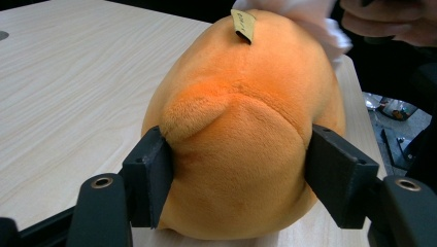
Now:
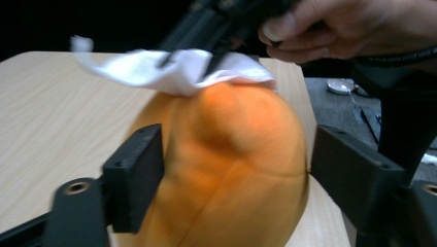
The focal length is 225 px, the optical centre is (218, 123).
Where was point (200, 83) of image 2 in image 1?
moved
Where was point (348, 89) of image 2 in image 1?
[373, 105]
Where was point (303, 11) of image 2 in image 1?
out of view
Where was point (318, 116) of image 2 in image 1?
hidden
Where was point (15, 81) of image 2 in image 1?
[67, 19]
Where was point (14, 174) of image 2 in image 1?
[66, 100]
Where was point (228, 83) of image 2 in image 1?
moved
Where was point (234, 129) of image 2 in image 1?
moved
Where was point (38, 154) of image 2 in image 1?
[89, 87]
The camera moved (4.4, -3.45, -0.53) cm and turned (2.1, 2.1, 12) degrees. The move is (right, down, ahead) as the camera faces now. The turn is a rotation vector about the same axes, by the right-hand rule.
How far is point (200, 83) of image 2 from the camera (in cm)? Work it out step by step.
Same point in image 1: it moved, so can't triangulate
Depth by eye ≈ 10.9 cm
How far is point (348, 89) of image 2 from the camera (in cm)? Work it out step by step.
Same point in image 1: (373, 105)
Lens distortion: small
Corrected for the turn = (373, 105) rotated by (-2.1, -2.1, -12) degrees = (354, 83)
Parallax in x = 354 - 348 = 6 px, too small to triangulate
Depth by eye ≈ 152.1 cm
